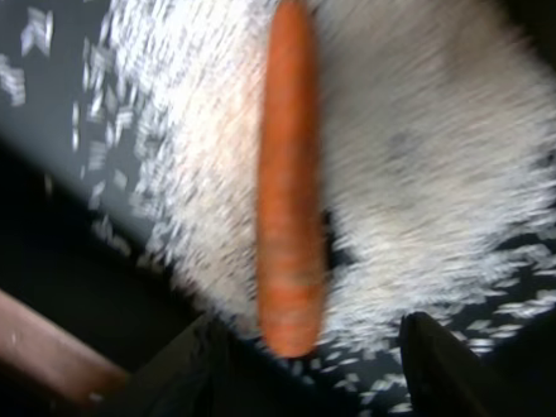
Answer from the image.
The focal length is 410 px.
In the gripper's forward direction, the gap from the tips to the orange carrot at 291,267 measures 50 mm.
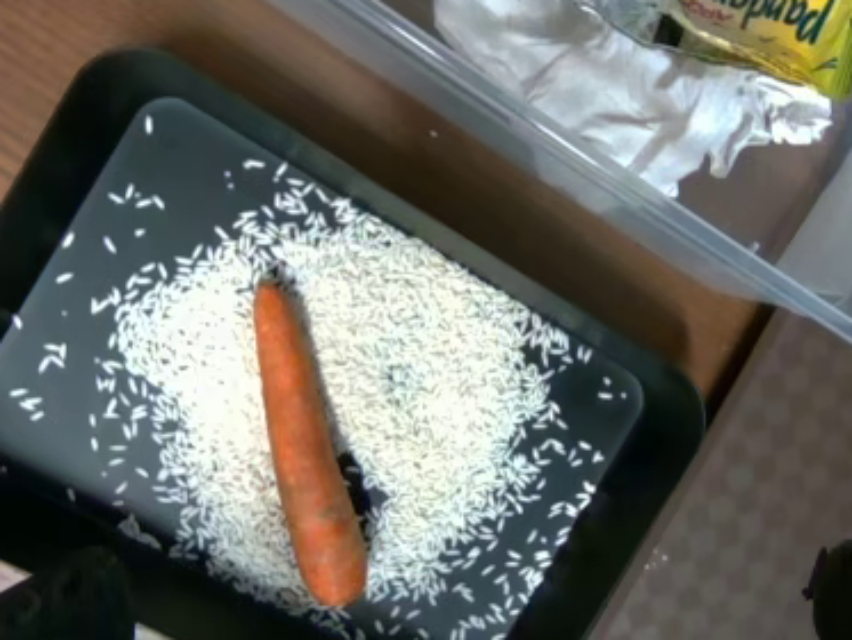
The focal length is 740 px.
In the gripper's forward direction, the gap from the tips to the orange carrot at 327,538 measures 154 mm.
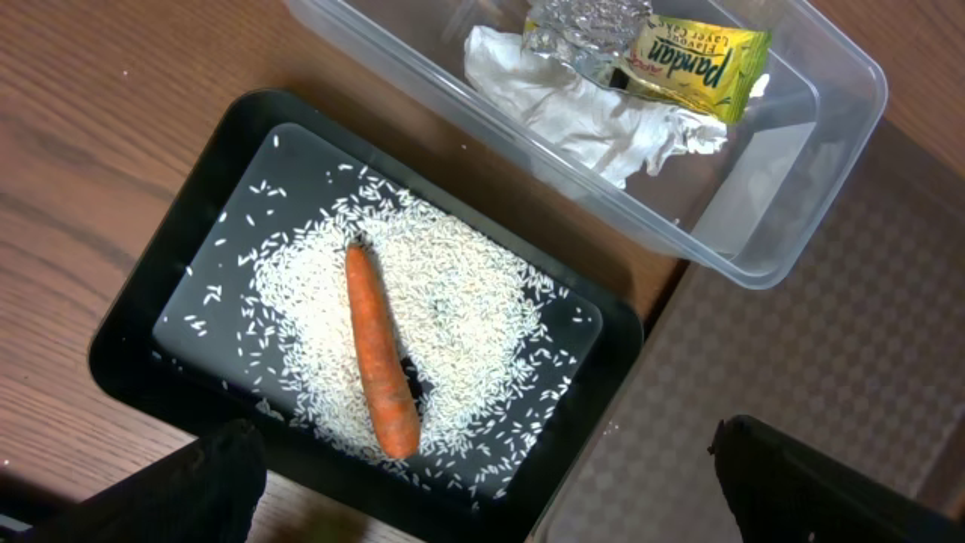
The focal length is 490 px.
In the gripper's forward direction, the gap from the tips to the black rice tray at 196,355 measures 173 mm.
